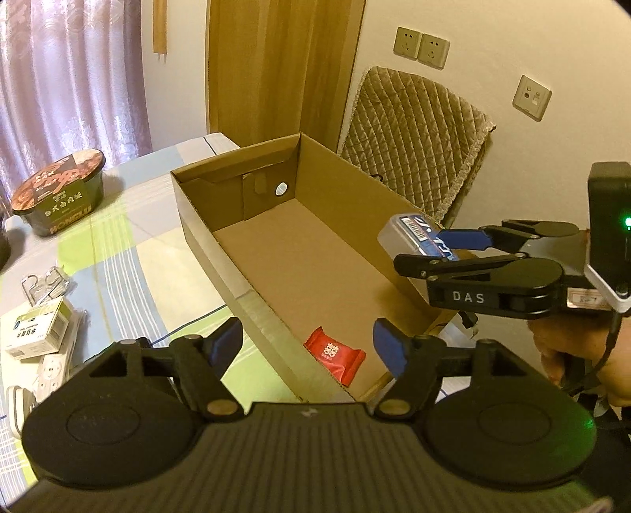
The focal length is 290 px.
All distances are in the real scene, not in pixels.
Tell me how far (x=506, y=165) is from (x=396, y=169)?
32.0 cm

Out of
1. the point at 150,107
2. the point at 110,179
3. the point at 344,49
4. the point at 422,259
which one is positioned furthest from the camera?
the point at 150,107

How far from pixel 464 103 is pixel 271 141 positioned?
1.681 feet

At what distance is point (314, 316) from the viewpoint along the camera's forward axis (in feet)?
1.21

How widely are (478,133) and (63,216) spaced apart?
88.2 cm

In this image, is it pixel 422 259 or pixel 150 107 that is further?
pixel 150 107

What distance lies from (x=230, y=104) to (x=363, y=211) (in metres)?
0.49

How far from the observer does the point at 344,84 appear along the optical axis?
0.86 meters

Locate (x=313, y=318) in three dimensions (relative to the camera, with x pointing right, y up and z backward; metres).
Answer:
(0.004, -0.082, -0.366)

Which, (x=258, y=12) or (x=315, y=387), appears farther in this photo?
(x=258, y=12)

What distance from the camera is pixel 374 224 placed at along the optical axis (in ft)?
1.30

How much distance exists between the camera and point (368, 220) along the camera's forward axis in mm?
401

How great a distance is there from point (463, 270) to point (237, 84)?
2.243 ft

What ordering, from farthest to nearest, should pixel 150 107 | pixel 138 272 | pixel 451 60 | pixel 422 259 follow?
pixel 150 107, pixel 451 60, pixel 138 272, pixel 422 259

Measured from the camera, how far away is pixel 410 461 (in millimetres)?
43

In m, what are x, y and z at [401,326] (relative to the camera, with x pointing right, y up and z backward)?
(0.121, -0.098, -0.370)

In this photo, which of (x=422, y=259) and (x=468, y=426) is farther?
(x=422, y=259)

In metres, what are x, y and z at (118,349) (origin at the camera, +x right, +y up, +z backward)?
(-0.065, -0.033, -0.081)

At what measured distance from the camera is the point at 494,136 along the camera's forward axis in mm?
605

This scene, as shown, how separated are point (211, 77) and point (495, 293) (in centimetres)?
69.4

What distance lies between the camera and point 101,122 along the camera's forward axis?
3.404 feet

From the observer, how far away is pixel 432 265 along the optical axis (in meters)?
0.20

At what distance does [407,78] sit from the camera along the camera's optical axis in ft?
2.20
